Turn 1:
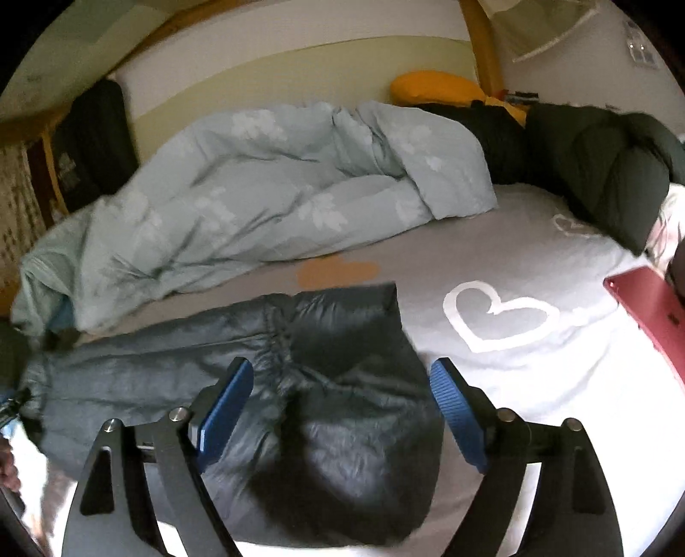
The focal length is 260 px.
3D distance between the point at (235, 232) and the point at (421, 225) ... 34.5 cm
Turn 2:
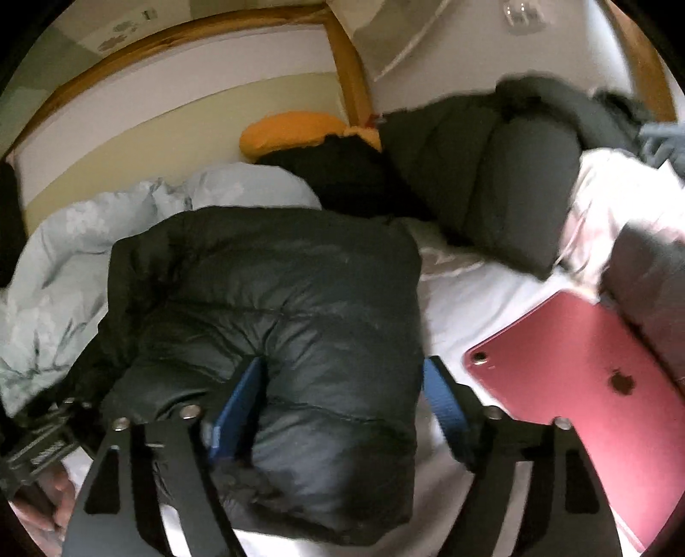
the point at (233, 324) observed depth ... 11.7 cm
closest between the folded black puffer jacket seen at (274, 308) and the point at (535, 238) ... The folded black puffer jacket seen at (274, 308)
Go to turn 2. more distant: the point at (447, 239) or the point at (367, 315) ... The point at (447, 239)
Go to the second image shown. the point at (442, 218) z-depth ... 36.5 cm
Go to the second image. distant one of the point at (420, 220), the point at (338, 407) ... The point at (420, 220)
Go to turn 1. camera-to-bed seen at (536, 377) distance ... 18.2 cm
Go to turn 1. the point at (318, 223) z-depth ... 42.2 cm
